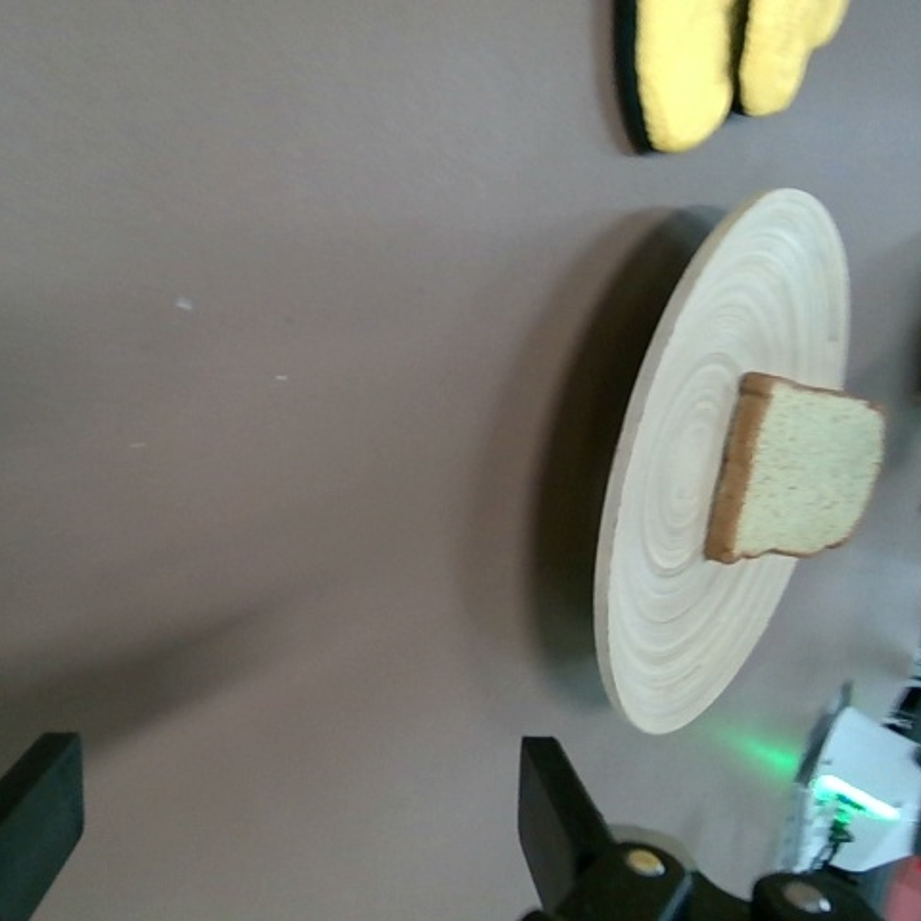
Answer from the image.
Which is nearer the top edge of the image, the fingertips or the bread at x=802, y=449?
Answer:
The bread at x=802, y=449.
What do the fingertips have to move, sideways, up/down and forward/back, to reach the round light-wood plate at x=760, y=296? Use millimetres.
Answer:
Right by 223 mm, up by 132 mm, forward by 232 mm.
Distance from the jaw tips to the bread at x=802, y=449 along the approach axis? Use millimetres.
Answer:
Around 280 mm.
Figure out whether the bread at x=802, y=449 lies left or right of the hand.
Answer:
Right.
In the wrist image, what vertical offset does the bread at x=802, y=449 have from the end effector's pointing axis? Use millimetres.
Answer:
Up by 49 mm.
